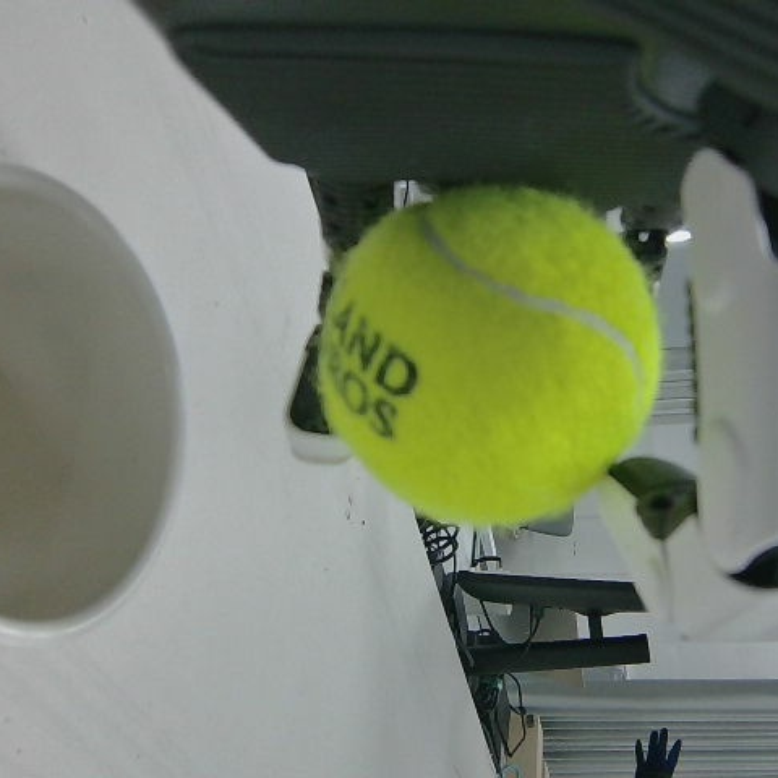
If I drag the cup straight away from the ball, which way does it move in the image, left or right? left
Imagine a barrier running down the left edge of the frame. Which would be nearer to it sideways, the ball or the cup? the cup
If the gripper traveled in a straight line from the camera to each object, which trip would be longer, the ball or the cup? the cup
